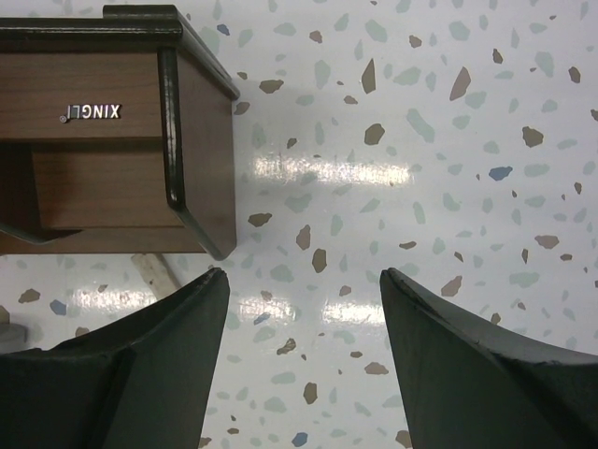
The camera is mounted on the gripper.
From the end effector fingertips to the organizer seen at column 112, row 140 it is 11.3 cm.
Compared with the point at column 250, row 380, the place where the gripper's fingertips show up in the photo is higher.
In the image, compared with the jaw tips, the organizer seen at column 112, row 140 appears higher.
